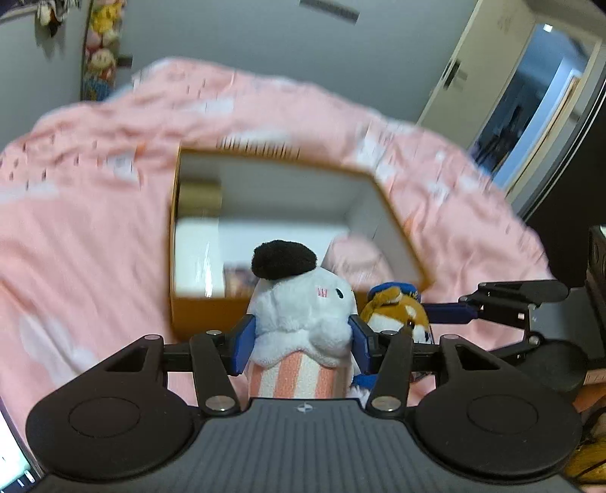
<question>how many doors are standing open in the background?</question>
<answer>one</answer>
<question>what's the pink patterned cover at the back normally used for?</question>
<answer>covering a bed</answer>
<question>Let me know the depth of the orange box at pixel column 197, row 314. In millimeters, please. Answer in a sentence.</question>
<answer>I'd estimate 235 mm.</answer>
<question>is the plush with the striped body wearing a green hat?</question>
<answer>no, the hat is black</answer>
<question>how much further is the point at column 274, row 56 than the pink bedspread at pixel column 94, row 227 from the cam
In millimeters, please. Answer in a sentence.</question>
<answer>I'd say 1343 mm.</answer>
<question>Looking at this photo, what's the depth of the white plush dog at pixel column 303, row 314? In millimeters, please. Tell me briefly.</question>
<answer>Around 141 mm.</answer>
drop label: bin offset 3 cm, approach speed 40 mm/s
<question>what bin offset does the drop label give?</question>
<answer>3 cm</answer>
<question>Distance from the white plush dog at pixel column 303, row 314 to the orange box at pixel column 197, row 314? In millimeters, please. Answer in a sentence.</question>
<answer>That's roughly 135 mm.</answer>
